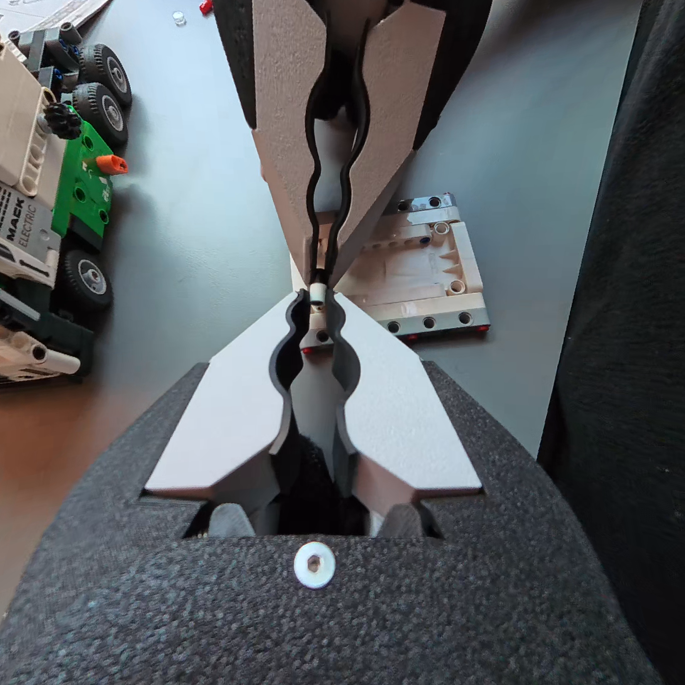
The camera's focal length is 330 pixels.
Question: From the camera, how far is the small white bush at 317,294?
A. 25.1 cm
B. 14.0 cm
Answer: B

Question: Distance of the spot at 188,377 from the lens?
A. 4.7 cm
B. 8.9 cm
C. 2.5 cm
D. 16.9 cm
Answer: B

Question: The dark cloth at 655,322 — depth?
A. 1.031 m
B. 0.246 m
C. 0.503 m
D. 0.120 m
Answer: D

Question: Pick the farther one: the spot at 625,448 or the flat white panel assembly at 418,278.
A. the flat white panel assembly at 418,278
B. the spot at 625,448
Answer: A

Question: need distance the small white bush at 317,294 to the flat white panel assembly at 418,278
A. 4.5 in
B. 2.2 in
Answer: B

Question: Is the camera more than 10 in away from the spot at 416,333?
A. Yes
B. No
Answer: B

